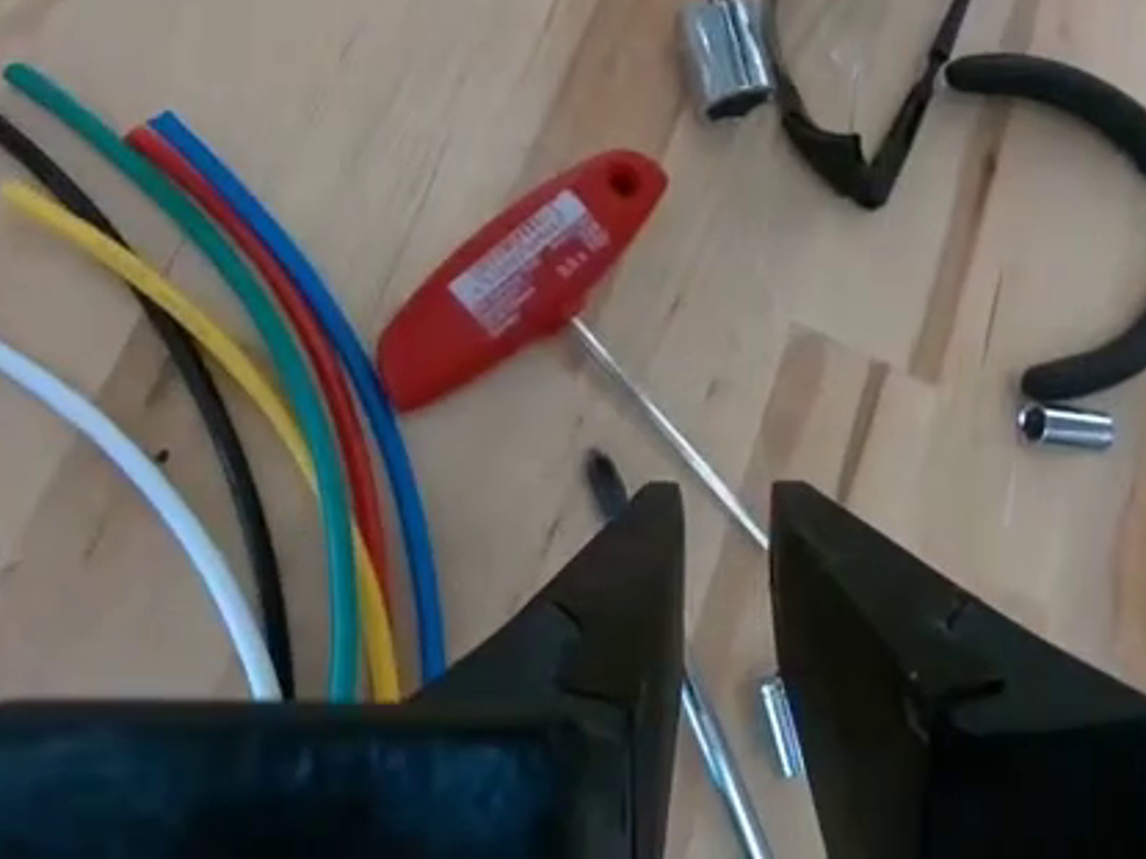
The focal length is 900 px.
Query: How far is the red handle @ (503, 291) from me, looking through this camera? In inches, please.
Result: 7.3
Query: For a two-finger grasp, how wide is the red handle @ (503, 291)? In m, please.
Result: 0.026
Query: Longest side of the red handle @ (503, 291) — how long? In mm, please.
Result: 76
